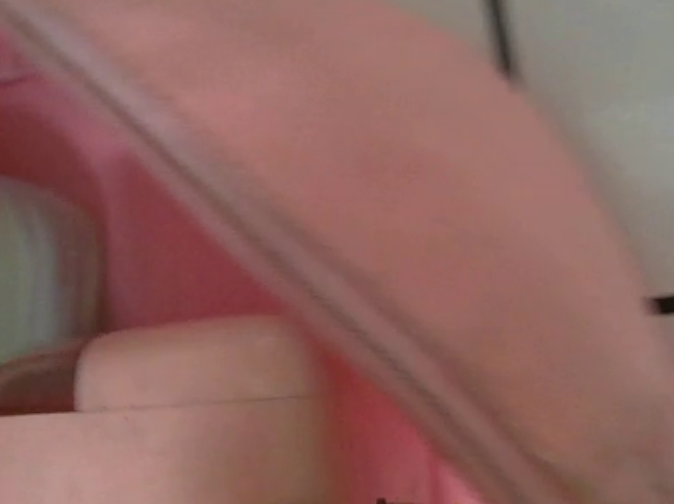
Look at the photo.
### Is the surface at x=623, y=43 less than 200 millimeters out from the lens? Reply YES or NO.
YES

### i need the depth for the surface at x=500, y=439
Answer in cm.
9.9 centimeters or so.

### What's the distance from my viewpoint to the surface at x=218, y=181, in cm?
10.0 centimeters from the camera.

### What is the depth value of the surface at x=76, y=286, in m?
About 0.192 meters.

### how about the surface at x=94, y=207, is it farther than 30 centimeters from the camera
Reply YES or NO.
NO

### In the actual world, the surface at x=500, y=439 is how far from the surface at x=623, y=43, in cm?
approx 8.9 centimeters

